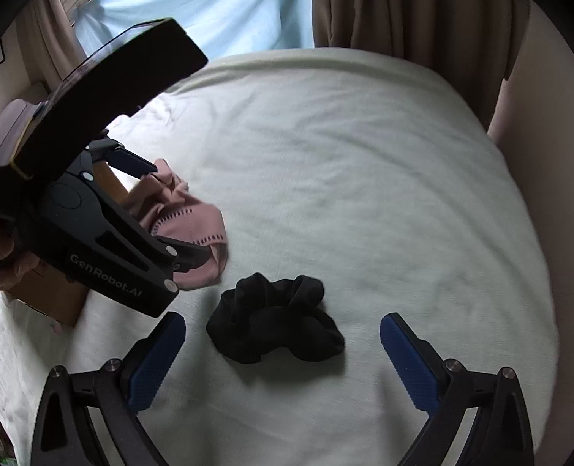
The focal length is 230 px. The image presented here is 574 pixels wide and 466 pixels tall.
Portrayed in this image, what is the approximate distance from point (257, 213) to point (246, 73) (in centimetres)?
38.5

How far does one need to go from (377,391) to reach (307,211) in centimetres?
13.8

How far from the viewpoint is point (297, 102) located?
0.30 m

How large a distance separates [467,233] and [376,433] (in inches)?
6.49

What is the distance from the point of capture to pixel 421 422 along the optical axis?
0.08m

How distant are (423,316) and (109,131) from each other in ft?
2.18

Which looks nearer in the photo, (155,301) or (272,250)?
(155,301)

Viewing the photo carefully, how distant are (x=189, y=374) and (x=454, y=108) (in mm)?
495

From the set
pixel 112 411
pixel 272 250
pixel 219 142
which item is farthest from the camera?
pixel 219 142

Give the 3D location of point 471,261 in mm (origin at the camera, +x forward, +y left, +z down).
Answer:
(138, -144, 19)

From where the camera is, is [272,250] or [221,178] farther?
[221,178]

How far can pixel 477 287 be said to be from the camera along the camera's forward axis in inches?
4.94

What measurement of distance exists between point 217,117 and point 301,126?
5.43 inches

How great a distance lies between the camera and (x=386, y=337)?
101 millimetres

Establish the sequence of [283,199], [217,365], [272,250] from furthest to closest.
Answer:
[283,199] → [272,250] → [217,365]

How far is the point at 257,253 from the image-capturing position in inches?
6.53

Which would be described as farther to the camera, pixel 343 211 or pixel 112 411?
pixel 343 211

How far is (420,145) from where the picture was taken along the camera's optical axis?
22.3 centimetres

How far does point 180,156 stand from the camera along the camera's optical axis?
0.843ft

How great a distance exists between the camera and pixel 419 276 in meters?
0.14

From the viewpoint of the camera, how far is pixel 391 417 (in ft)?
0.30

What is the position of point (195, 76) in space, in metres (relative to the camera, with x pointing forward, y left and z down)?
(0.433, 0.214, -0.379)

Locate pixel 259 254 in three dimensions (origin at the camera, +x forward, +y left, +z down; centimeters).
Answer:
(16.6, 2.0, 1.5)
